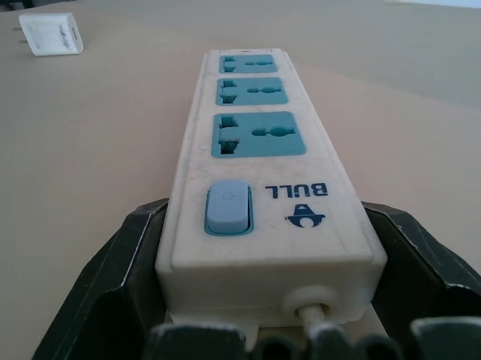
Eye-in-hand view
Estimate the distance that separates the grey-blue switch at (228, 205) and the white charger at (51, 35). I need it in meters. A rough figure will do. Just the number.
0.34
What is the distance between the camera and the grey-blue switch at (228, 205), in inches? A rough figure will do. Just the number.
3
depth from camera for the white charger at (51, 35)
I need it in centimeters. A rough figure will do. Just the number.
31
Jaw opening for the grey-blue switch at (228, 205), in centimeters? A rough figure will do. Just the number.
1
